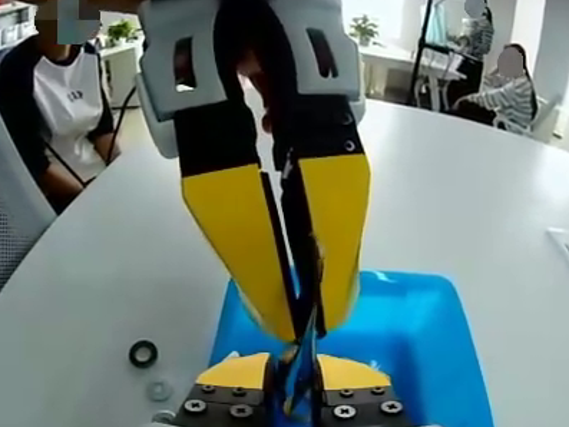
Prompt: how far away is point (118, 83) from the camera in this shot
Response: The depth is 2733 millimeters.

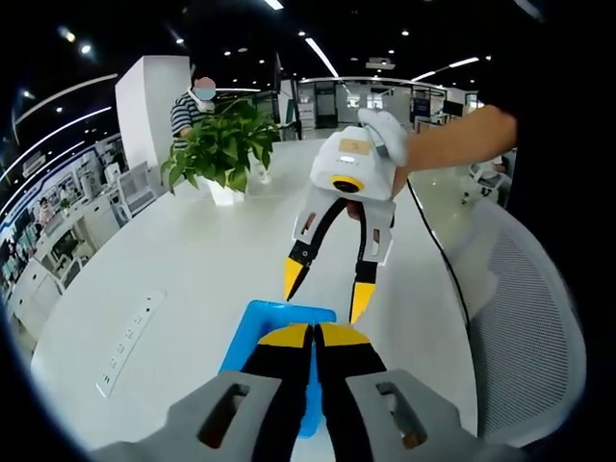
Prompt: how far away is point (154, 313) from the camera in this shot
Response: The depth is 293 millimeters.

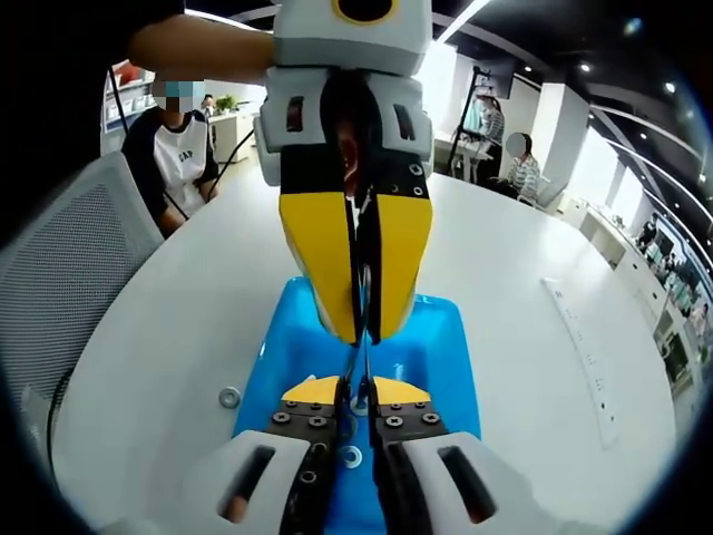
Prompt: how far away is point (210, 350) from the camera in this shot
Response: The depth is 153 millimeters.

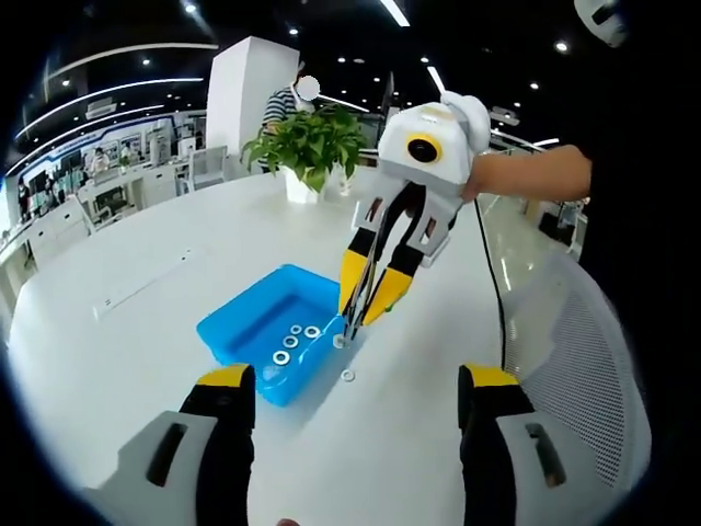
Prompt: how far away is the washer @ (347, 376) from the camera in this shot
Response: The depth is 236 millimeters.

